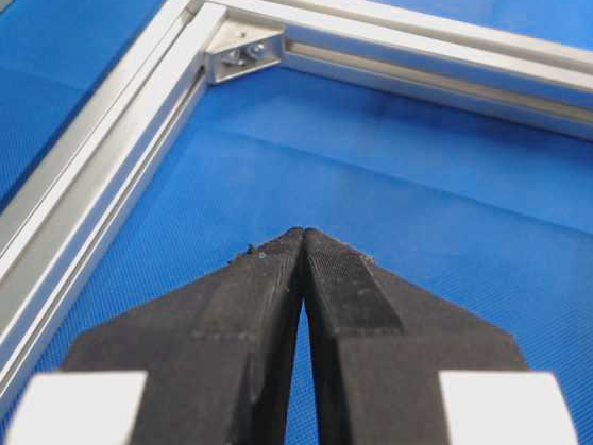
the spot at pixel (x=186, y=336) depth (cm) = 7.5
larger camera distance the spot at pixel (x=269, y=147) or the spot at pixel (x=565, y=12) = spot at pixel (x=565, y=12)
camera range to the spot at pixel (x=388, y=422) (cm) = 6.2
